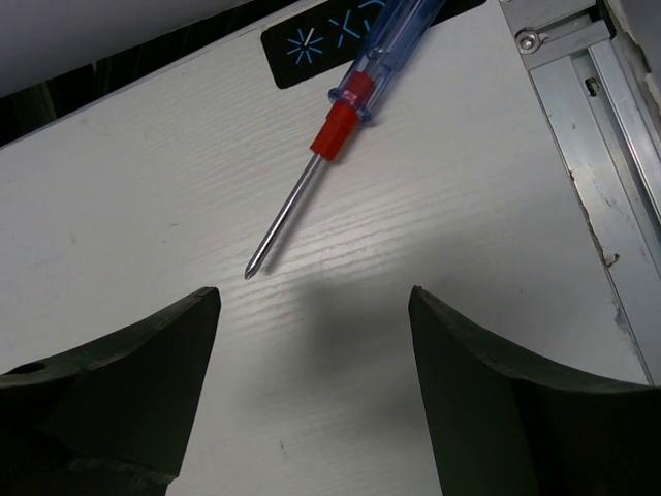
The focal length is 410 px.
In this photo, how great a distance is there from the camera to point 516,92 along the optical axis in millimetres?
188

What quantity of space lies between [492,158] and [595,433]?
0.160m

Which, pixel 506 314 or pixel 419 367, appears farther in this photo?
pixel 506 314

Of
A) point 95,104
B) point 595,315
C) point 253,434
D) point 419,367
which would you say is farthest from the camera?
point 95,104

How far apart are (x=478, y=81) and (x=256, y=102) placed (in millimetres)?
111

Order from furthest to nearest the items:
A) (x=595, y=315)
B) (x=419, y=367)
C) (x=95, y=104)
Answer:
(x=95, y=104), (x=595, y=315), (x=419, y=367)

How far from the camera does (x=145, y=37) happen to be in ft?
0.749

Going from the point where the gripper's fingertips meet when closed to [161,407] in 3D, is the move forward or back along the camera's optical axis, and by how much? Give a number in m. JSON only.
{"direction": "back", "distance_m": 0.048}

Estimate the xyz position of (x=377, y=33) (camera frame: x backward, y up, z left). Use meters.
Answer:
(-0.184, 0.101, -0.021)

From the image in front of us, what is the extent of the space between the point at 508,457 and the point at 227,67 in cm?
21.6

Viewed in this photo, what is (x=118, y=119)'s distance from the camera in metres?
0.226

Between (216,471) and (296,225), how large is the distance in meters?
0.138

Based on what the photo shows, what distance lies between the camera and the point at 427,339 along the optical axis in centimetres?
12.6

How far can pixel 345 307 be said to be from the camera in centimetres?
20.2

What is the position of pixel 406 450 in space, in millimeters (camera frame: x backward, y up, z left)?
(-196, -95, -37)

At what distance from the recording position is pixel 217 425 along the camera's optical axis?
0.214 metres

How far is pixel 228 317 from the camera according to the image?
0.213 meters

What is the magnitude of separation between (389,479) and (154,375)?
14.8 centimetres

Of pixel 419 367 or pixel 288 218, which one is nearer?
pixel 419 367

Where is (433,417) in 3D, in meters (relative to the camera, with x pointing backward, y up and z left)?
(-0.118, -0.048, -0.030)

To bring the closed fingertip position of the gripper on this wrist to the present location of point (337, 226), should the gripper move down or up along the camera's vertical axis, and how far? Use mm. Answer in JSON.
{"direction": "up", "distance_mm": 30}

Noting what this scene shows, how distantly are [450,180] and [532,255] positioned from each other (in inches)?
2.02

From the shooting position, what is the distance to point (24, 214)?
0.237 metres

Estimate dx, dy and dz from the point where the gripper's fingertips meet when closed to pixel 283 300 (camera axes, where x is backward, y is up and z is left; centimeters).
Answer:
(-5.8, -0.7, 1.8)

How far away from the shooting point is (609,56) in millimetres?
194

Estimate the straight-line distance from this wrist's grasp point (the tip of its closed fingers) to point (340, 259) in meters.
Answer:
0.056
